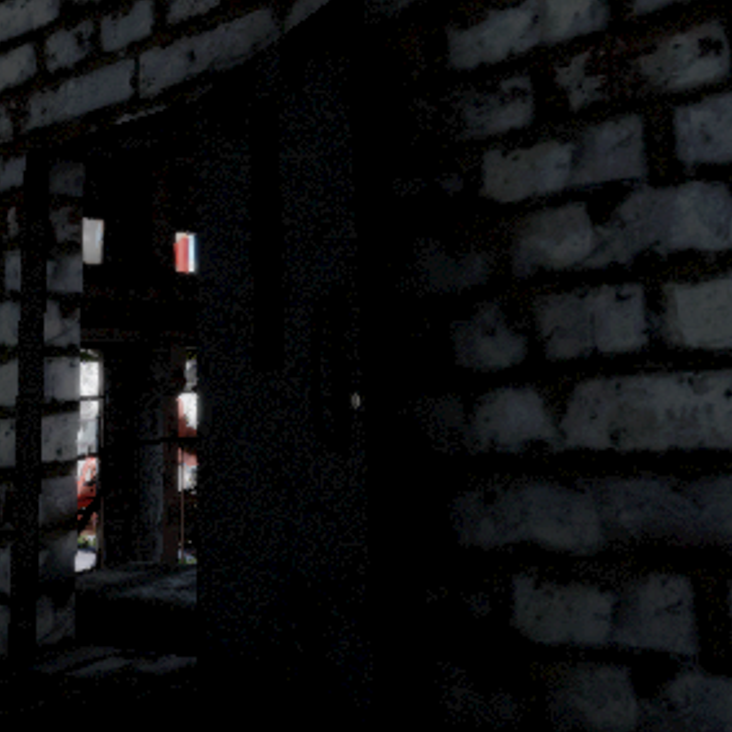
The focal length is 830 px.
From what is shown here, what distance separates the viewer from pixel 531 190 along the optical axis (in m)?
2.44

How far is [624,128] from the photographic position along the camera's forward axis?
2.25 metres

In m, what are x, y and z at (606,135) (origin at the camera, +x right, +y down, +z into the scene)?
(0.71, -0.67, 2.29)

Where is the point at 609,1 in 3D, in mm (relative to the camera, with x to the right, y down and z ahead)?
(725, -1090, 2265)

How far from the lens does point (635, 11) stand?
2.22m

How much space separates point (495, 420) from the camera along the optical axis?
2542 mm

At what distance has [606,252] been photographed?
2.30 metres

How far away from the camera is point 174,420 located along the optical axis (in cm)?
1755

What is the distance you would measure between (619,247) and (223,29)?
190cm

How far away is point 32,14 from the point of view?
13.2 feet

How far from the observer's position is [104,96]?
369 centimetres

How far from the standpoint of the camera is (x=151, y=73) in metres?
3.51

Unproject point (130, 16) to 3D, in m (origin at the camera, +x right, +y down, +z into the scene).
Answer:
(-1.01, -1.52, 3.59)
